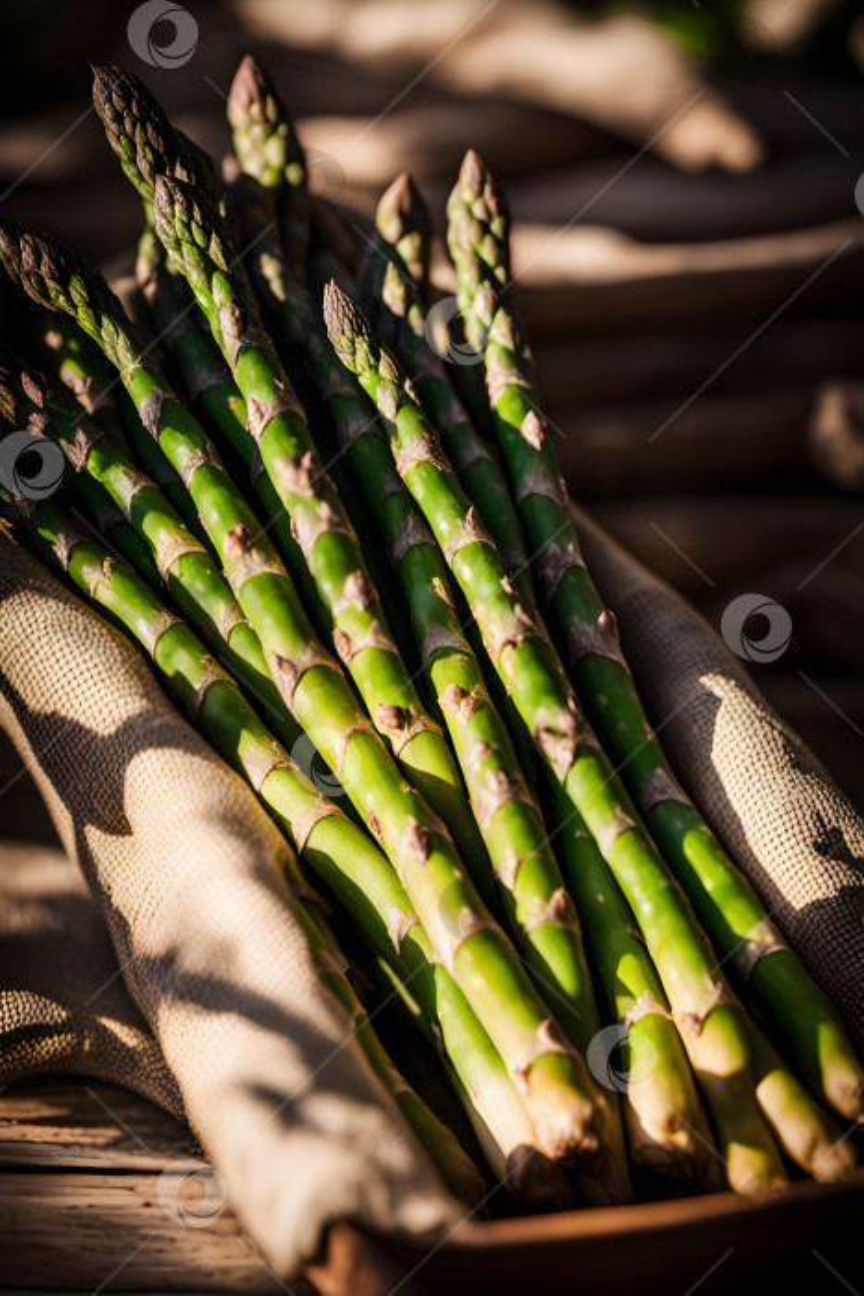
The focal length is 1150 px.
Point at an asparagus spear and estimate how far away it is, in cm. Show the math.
Position in the image: (568, 758)
Edges: (332, 284), (783, 1172)
Size in the image = sqrt((783 - 332)^2 + (1172 - 284)^2) = 996 px
Real size ≈ 18.5 cm
Distance from the camera = focal length * real size / size in the image = 1150 * 18.5 / 996 = 21.4 cm
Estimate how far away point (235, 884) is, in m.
0.199
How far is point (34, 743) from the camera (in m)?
0.225
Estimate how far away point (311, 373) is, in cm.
25.5
